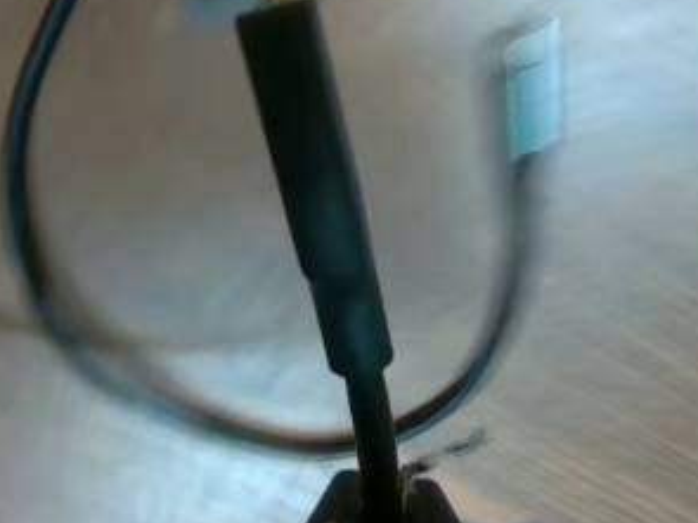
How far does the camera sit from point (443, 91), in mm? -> Close to 187 millimeters.
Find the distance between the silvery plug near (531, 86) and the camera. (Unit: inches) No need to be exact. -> 7 inches or so.
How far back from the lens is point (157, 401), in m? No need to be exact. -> About 0.22 meters.
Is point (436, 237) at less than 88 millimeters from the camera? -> no
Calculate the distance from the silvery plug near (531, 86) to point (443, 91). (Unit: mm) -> roughly 22 millimeters
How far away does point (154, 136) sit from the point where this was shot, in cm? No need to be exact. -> Approximately 19 centimeters.
